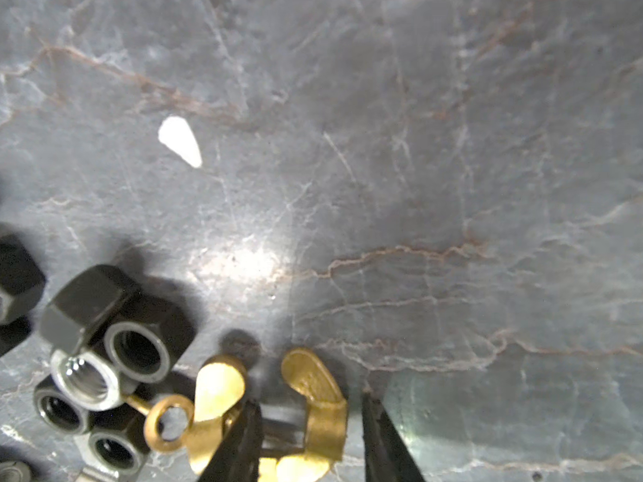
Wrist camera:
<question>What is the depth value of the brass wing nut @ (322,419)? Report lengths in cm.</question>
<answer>9.1 cm</answer>
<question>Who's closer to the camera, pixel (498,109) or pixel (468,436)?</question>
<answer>pixel (498,109)</answer>
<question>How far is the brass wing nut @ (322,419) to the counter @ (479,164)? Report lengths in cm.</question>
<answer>7.5 cm</answer>
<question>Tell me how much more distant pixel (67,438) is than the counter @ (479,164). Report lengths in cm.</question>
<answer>6.2 cm</answer>
